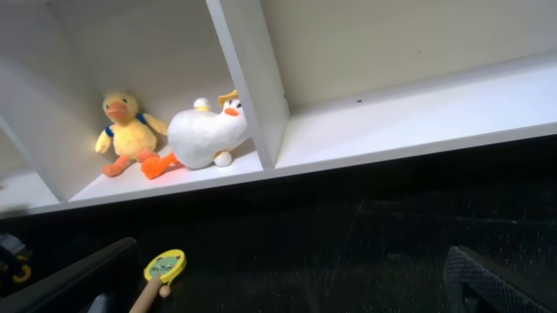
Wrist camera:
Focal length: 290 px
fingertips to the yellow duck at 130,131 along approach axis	13.4 in.
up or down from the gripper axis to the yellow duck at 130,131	Down.
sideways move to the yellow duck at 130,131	Left by 9.4 in.
